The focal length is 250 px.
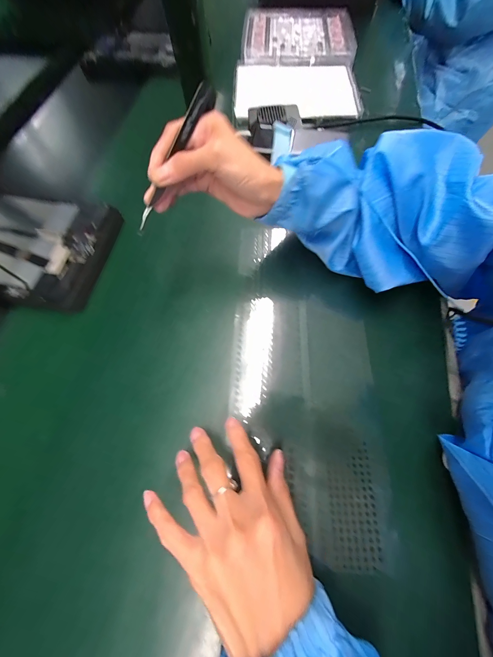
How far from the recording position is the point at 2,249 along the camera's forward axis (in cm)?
31.3

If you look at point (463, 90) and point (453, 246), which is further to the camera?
point (463, 90)

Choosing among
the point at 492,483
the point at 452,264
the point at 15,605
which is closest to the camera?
the point at 492,483

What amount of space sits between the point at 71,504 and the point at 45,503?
3.7 cm

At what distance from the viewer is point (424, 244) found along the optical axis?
227 millimetres

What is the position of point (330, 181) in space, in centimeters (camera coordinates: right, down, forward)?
(7.4, -13.0, 21.6)

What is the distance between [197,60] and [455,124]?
64.5cm

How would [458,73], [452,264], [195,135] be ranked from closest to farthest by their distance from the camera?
[195,135] → [452,264] → [458,73]

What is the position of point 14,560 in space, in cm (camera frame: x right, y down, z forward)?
(-27.8, 27.7, 30.9)

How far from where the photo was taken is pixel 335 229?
245 mm

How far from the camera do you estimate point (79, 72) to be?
49.3 cm

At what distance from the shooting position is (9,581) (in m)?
0.293

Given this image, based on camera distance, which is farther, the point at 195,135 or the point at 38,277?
the point at 38,277

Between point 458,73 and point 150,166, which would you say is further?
point 458,73

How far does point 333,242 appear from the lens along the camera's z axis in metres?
0.254

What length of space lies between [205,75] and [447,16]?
1.649ft

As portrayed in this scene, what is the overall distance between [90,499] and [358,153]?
70.7 cm

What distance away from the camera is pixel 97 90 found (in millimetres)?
514

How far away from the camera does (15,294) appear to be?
288mm

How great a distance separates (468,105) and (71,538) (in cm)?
114.6

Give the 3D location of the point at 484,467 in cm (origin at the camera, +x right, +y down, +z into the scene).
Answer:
(16.0, 9.3, 16.8)

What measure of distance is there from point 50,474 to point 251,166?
0.488 meters

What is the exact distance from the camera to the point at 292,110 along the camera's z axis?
373 millimetres
